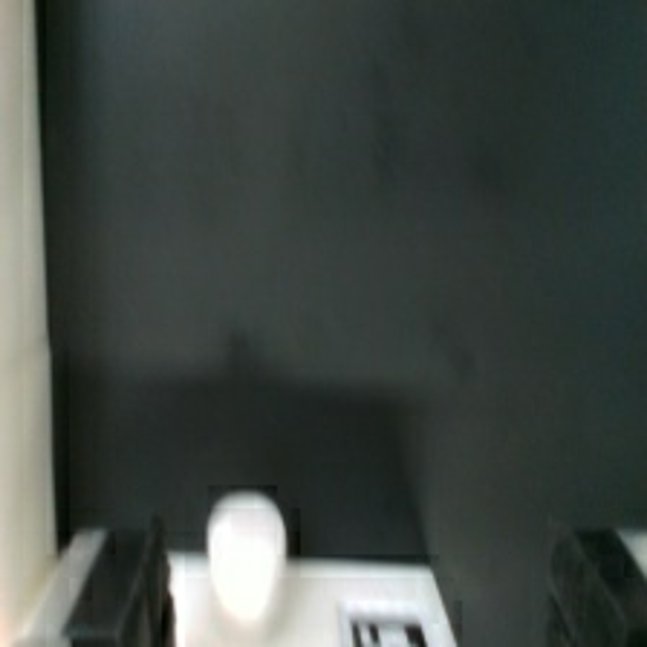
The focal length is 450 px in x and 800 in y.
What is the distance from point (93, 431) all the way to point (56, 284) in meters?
0.025

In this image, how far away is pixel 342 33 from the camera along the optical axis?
12.2cm

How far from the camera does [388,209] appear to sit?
0.129 m

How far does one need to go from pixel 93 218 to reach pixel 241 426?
5.1 cm

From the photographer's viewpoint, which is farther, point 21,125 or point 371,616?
point 371,616

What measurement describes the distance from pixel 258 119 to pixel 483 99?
0.062 metres

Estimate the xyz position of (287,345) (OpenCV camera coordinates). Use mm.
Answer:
(-12, 4, 132)

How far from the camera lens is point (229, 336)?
13.1 cm

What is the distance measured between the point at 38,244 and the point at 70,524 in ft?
0.154

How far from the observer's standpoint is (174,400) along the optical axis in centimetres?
13.2

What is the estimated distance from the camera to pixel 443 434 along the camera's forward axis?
13.9 centimetres

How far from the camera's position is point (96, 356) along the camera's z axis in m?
0.129

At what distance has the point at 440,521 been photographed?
0.466ft

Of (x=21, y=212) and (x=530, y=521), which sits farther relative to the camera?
(x=530, y=521)

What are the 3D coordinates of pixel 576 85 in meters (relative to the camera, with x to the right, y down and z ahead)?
(0.069, -0.037, 0.128)

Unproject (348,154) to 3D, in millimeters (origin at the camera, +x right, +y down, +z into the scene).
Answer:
(6, -26, 126)

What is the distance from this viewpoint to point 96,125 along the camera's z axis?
0.121m

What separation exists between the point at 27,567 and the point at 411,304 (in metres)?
0.111

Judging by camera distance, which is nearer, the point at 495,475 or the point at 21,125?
the point at 21,125

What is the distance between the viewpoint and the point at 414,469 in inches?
5.49

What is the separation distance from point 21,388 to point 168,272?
3.9 cm
